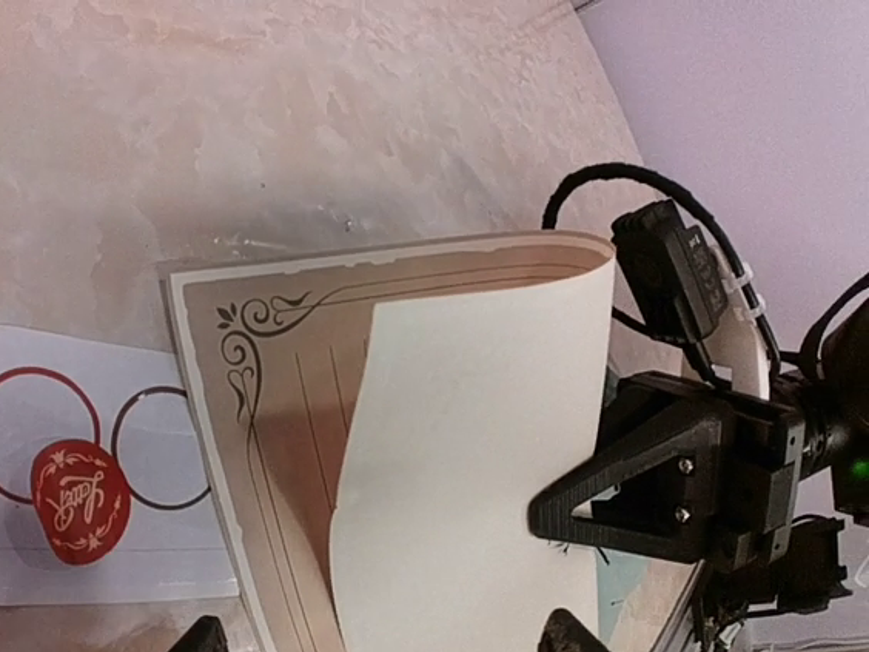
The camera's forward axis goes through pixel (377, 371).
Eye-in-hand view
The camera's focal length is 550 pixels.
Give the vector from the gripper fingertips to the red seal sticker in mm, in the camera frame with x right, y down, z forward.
(-72, -24, 20)
